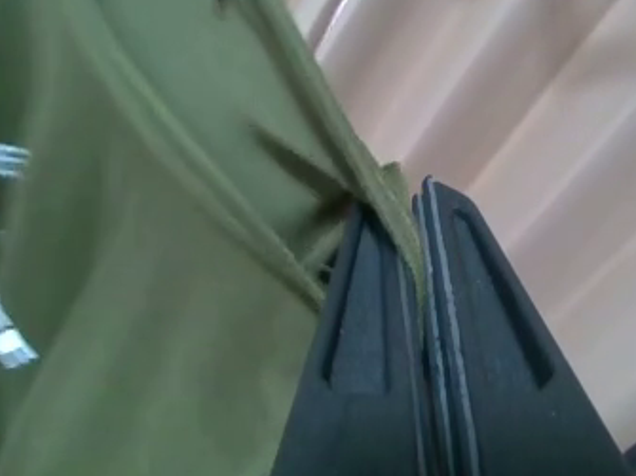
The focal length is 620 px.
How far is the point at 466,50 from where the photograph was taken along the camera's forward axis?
73.9cm

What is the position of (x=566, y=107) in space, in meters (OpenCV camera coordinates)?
(0.289, -0.151, 0.692)

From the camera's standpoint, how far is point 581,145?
693 mm

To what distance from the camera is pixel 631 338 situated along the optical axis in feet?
2.365

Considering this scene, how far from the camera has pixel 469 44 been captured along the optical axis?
0.735 meters

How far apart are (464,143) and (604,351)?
0.314 metres

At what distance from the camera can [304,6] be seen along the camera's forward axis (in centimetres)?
84.3

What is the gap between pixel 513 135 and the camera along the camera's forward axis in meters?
0.736

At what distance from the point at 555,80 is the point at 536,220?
17.1 cm

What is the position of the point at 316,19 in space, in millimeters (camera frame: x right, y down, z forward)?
(0, -295, 837)

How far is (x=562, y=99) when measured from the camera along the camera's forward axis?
2.271 feet

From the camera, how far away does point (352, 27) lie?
0.814m

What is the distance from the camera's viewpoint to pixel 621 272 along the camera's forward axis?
0.707 m

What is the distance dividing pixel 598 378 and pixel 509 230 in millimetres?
220

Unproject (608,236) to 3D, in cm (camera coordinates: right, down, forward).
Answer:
(34.4, -0.2, 70.4)
